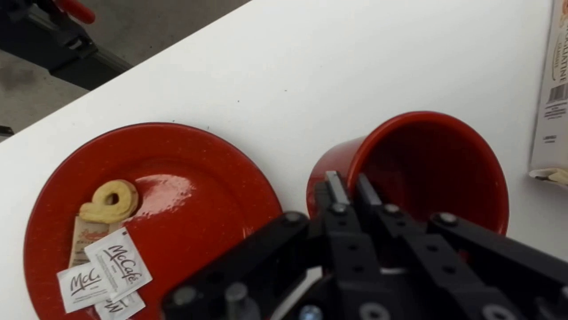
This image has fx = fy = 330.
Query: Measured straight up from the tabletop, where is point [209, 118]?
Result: Its height is 0.0cm.
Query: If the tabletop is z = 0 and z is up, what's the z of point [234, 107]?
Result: It's 0.0cm up.
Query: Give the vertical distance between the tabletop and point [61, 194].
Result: It's 1.8cm up.
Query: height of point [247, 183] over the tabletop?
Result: It's 2.0cm up.
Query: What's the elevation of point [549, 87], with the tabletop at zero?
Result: Its height is 2.0cm.
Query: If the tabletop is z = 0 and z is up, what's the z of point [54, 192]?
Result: It's 1.9cm up.
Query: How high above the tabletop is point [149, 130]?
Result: It's 2.3cm up.
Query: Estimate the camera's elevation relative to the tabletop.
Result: The camera is at 34.8cm.
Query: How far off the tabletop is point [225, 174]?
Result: Its height is 1.7cm.
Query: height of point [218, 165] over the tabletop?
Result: Its height is 1.8cm.
